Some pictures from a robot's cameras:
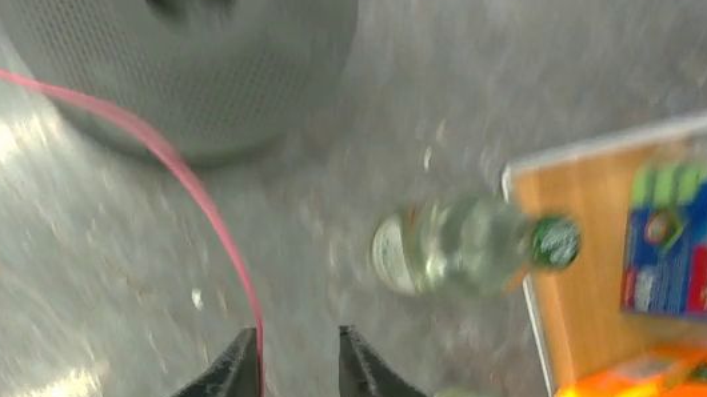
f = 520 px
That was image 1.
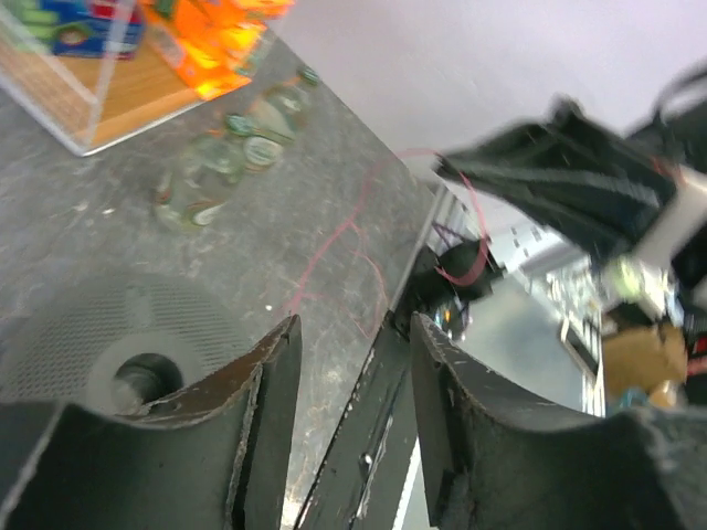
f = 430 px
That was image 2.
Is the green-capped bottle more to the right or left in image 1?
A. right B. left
A
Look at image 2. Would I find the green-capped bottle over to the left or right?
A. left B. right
A
